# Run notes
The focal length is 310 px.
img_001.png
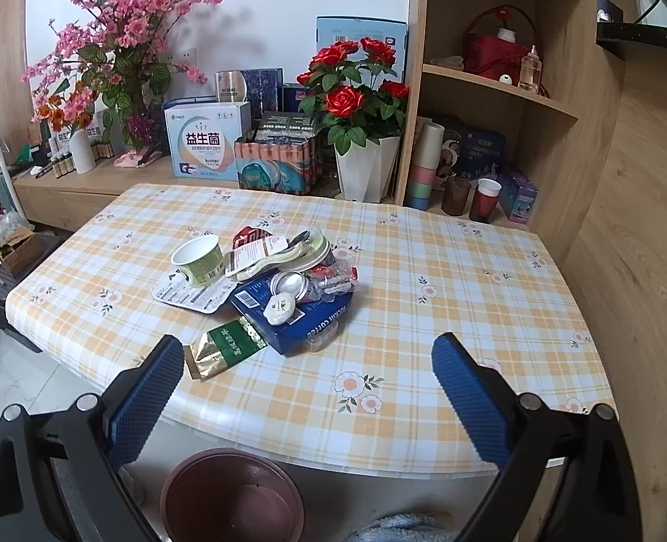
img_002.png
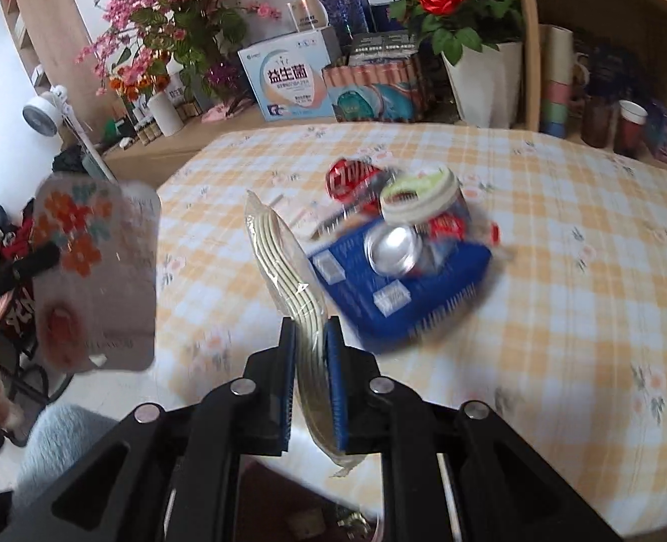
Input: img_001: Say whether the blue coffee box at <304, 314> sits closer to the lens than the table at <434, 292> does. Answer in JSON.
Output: {"result": true}
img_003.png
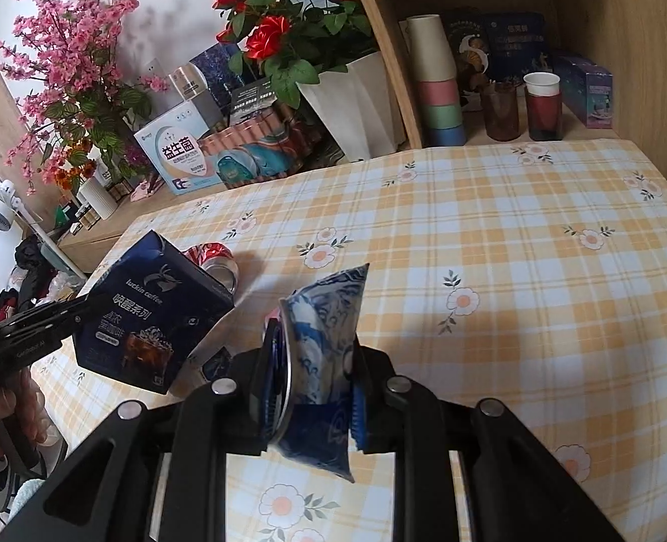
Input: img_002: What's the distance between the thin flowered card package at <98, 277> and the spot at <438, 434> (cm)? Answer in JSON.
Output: {"result_cm": 24}
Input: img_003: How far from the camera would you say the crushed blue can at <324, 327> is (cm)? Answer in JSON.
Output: {"result_cm": 9}
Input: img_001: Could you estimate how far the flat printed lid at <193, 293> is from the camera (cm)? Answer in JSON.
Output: {"result_cm": 46}
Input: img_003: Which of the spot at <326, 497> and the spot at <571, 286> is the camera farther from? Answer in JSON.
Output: {"result": "spot at <571, 286>"}
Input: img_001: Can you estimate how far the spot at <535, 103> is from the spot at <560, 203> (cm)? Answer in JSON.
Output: {"result_cm": 33}
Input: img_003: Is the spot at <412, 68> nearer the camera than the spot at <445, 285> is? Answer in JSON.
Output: {"result": false}
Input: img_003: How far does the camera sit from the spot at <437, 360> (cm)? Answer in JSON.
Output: {"result_cm": 24}
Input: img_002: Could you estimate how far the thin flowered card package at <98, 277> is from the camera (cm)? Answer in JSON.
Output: {"result_cm": 19}
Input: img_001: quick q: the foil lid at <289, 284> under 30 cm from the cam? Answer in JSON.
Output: {"result": false}
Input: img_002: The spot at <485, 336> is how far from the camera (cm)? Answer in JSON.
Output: {"result_cm": 26}
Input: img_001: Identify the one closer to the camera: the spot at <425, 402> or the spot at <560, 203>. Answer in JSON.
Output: {"result": "spot at <425, 402>"}
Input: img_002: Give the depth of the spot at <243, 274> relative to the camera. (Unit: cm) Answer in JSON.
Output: {"result_cm": 39}
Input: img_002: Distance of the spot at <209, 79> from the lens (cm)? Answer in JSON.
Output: {"result_cm": 93}
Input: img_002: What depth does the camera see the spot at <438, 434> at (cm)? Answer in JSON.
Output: {"result_cm": 7}
